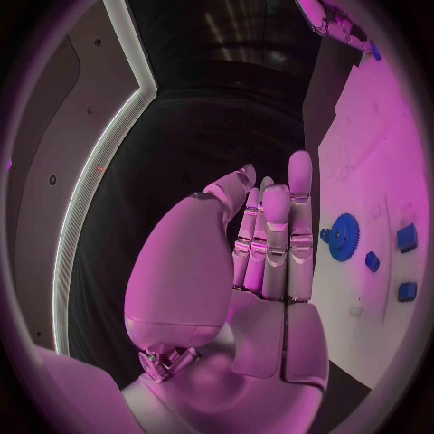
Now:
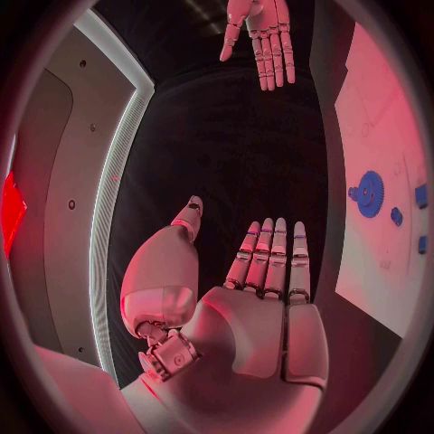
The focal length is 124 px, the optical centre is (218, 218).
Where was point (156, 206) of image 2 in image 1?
[133, 210]
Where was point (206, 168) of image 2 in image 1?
[187, 186]
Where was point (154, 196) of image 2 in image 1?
[132, 199]
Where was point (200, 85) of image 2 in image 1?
[199, 104]
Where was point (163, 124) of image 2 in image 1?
[156, 130]
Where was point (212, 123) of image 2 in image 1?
[202, 143]
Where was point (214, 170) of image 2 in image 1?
[195, 189]
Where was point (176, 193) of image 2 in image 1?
[154, 202]
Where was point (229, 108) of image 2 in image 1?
[220, 133]
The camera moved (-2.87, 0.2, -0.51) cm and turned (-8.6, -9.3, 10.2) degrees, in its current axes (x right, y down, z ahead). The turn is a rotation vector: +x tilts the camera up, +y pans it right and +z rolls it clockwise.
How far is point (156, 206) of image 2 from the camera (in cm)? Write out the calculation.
Same point in image 1: (133, 210)
Lens distortion: too large to triangulate
Depth: about 81.2 cm
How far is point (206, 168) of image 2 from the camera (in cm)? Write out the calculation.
Same point in image 1: (187, 186)
Lens distortion: too large to triangulate
Depth: about 69.9 cm
